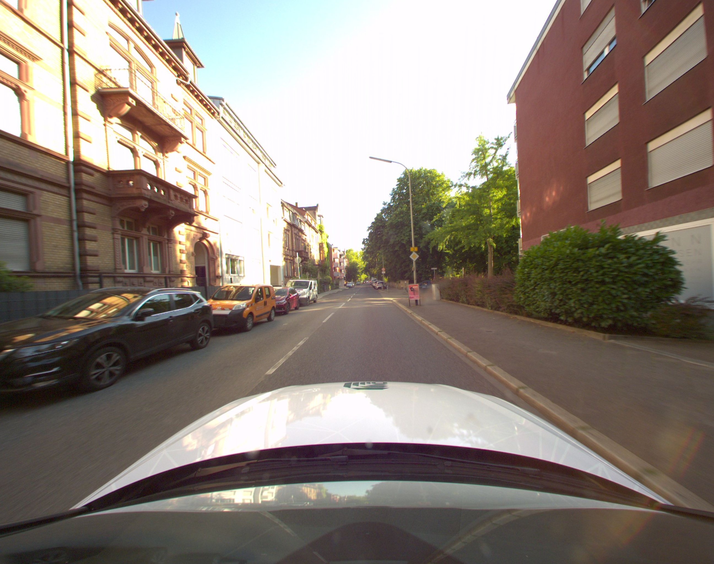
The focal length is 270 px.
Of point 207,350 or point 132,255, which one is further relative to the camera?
point 132,255

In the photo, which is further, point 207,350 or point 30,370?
point 207,350

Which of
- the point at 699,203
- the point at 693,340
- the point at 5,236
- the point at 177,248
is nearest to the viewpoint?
the point at 693,340

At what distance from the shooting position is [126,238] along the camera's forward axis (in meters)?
11.3

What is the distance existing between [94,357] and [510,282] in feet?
34.7

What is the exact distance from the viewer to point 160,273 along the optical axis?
12955mm

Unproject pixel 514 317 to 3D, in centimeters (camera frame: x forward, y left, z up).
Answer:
(891, -509, -122)

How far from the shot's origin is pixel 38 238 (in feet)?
27.0

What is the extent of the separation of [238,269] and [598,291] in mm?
21375

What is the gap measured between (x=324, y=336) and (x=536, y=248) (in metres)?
6.99

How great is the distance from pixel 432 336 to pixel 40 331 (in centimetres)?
768

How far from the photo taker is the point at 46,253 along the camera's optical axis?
330 inches

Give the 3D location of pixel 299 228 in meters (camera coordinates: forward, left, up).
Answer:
(39.06, 9.17, 7.49)

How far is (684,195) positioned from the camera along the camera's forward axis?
7.54m

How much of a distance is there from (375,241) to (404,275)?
32.9 ft

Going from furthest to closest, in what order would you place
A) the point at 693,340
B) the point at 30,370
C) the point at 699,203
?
the point at 699,203 → the point at 693,340 → the point at 30,370

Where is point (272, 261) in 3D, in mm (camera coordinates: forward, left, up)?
(28644, 9573, 1981)

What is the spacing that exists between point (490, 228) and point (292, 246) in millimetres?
24857

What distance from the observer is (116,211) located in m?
10.4

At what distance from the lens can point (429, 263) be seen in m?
41.1

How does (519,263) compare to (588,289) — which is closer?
(588,289)

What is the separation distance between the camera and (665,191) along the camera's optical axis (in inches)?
318

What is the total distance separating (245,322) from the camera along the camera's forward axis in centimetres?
927
